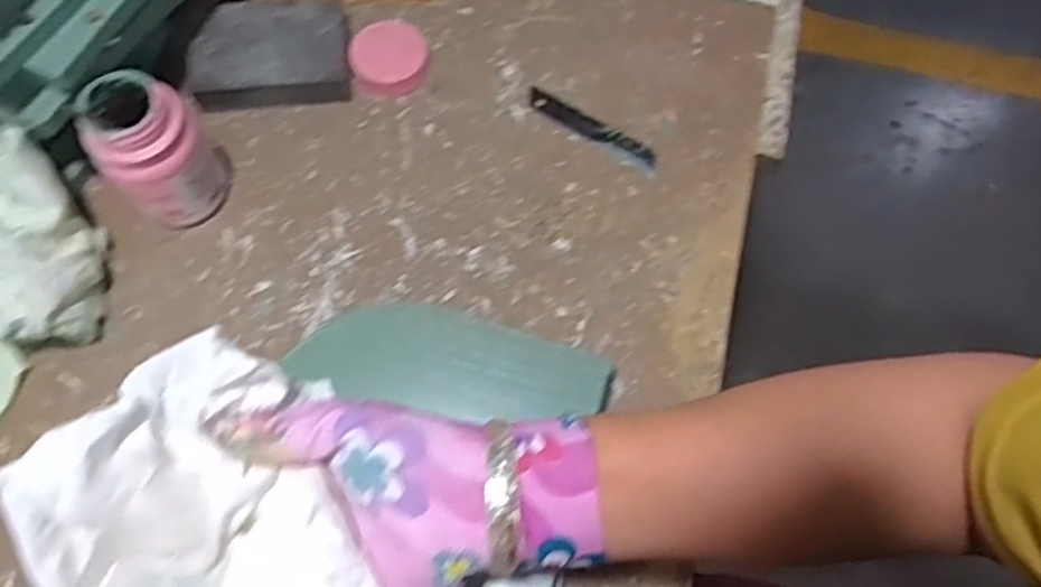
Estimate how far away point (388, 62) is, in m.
0.50
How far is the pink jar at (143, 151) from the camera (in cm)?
43.6
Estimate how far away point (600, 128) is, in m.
0.50
